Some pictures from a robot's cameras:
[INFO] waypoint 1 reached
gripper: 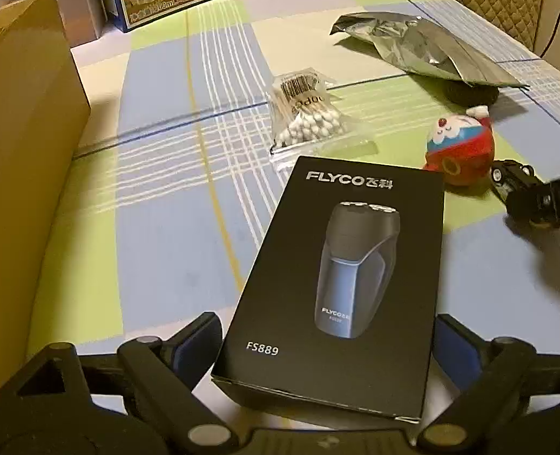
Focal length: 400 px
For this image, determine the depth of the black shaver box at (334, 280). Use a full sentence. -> The camera sees the black shaver box at (334, 280) at a depth of 152 millimetres.
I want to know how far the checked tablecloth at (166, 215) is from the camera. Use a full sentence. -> Looking through the camera, the checked tablecloth at (166, 215) is about 255 millimetres away.
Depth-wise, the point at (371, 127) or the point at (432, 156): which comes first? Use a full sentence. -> Between the point at (371, 127) and the point at (432, 156), the one that comes first in depth is the point at (432, 156).
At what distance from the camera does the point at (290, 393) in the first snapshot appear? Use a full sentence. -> The distance from the camera to the point at (290, 393) in the first snapshot is 131 millimetres.
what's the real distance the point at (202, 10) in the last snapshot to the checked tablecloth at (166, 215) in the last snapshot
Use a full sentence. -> The estimated distance from the checked tablecloth at (166, 215) in the last snapshot to the point at (202, 10) in the last snapshot is 350 millimetres.
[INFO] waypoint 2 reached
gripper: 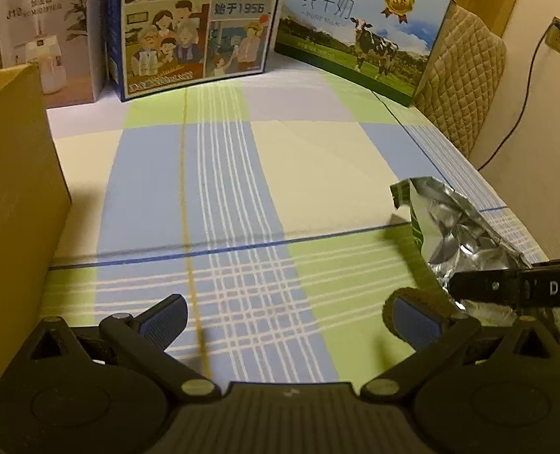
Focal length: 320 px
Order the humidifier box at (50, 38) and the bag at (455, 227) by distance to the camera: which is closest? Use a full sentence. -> Between the bag at (455, 227) and the humidifier box at (50, 38), the nearer to the camera turns out to be the bag.
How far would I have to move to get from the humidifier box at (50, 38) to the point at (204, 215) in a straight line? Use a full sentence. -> The estimated distance from the point at (204, 215) to the humidifier box at (50, 38) is 291 millimetres.
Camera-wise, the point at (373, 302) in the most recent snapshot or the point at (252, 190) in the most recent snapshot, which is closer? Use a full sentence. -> Of the point at (373, 302) in the most recent snapshot and the point at (252, 190) in the most recent snapshot, the camera is closer to the point at (373, 302) in the most recent snapshot.
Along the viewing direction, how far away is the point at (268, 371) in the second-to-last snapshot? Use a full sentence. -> Looking through the camera, the point at (268, 371) in the second-to-last snapshot is about 138 millimetres away.
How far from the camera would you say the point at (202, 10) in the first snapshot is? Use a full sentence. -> From where the picture was taken, the point at (202, 10) in the first snapshot is about 469 millimetres away.
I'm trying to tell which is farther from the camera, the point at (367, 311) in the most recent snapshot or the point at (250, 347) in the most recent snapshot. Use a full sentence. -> Comparing how far the point at (367, 311) in the most recent snapshot and the point at (250, 347) in the most recent snapshot are from the camera, the farther is the point at (367, 311) in the most recent snapshot.
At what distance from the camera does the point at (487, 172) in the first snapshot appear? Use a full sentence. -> From where the picture was taken, the point at (487, 172) in the first snapshot is about 230 millimetres away.
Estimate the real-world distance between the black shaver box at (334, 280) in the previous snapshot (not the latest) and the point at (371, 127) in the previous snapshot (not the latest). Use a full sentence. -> Measured point to point, the black shaver box at (334, 280) in the previous snapshot (not the latest) and the point at (371, 127) in the previous snapshot (not the latest) are 177 millimetres apart.
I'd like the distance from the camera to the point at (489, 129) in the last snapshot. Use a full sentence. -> The image puts the point at (489, 129) in the last snapshot at a depth of 759 millimetres.
